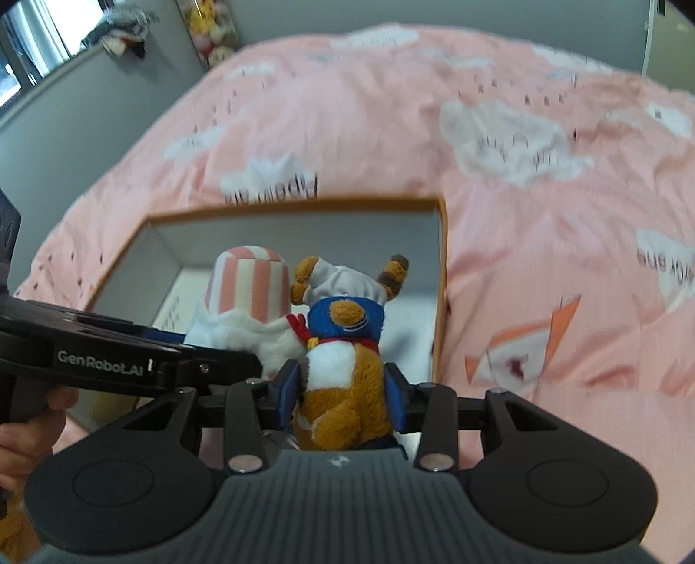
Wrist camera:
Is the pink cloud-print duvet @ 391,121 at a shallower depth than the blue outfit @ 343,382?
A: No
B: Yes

A: No

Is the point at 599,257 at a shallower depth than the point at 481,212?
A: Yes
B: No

A: Yes

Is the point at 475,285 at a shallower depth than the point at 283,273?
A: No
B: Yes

A: No

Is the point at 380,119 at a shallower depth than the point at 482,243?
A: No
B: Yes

A: No

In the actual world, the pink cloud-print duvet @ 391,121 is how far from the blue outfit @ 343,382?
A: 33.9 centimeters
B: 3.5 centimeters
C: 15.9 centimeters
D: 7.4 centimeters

A: 33.9 centimeters

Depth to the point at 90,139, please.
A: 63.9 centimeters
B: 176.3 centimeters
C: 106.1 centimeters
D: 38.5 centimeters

C: 106.1 centimeters

